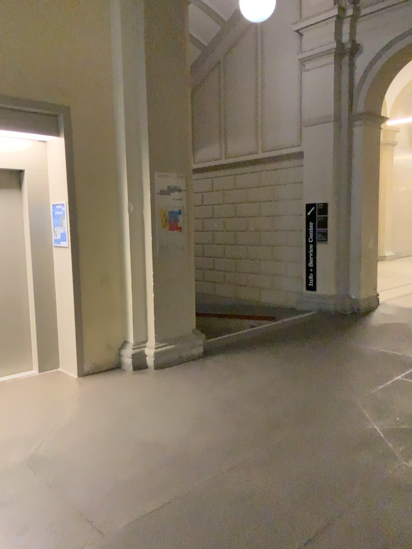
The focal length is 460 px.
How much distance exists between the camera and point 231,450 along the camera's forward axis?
10.2 ft

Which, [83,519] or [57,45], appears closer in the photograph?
[83,519]

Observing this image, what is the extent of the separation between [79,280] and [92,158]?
1247 millimetres

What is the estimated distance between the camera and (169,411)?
3.73 metres

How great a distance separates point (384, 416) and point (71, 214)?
3374 millimetres

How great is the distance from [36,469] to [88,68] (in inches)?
146

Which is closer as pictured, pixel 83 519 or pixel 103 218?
pixel 83 519

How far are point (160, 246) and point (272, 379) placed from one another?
5.90ft

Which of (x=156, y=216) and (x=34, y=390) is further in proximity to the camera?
(x=156, y=216)

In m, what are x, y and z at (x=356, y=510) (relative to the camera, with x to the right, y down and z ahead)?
(0.80, 1.27, 2.45)

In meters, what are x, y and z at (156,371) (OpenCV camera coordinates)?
(-0.53, 1.03, 4.79)

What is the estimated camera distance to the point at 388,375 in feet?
14.4

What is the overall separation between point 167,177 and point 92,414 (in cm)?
256

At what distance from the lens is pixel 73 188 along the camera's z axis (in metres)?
4.53

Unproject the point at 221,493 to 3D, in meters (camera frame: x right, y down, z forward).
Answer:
(0.08, 1.26, 2.62)

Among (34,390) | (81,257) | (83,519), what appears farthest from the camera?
(81,257)

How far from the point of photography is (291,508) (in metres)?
2.47

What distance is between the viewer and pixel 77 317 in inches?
184

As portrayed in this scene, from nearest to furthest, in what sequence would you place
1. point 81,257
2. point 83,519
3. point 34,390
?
point 83,519 → point 34,390 → point 81,257

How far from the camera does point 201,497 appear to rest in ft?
8.46

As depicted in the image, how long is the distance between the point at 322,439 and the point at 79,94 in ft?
12.5

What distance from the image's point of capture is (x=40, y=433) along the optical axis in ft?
11.2

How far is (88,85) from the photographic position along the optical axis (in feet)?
15.1
